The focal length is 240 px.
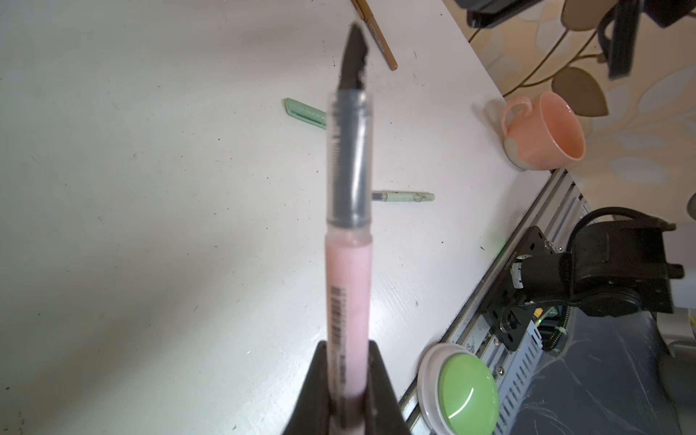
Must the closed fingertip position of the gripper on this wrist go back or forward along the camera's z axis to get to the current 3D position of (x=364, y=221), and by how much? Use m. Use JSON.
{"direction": "back", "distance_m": 0.040}

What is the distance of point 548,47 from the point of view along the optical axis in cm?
45.9

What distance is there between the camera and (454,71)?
1.446 ft

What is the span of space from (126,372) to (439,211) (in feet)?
1.14

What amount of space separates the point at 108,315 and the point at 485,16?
0.974 feet

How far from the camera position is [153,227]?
0.658ft

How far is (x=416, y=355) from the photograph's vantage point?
0.27 meters

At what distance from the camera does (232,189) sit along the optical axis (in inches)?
9.17

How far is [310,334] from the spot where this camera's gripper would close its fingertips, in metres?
0.15

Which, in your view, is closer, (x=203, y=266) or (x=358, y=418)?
(x=358, y=418)

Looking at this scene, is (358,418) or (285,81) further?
(285,81)

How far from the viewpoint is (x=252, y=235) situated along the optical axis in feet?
0.76

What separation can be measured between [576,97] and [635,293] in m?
0.40

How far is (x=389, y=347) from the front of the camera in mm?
258

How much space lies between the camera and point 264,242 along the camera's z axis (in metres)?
0.23

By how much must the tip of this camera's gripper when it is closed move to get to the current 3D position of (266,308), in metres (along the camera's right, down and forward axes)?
(-0.073, 0.026, 0.126)

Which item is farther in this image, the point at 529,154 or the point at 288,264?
the point at 529,154

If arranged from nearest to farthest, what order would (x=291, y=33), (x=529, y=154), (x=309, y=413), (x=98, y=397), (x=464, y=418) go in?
(x=309, y=413)
(x=98, y=397)
(x=464, y=418)
(x=291, y=33)
(x=529, y=154)

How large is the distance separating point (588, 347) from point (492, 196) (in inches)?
10.84

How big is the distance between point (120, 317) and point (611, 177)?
0.77m

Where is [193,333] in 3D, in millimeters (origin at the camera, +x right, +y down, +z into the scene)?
(-124, 87, 194)

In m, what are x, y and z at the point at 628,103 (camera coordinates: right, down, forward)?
(0.487, -0.185, 0.421)

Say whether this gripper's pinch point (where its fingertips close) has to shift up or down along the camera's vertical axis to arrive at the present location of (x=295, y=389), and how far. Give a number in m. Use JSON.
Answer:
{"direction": "down", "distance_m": 0.091}

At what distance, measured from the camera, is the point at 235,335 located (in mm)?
205

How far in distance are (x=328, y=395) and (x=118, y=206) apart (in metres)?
0.23

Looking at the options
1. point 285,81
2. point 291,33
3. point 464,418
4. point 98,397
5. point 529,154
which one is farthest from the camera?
point 529,154

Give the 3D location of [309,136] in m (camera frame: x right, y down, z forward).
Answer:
(-0.044, -0.088, 0.283)
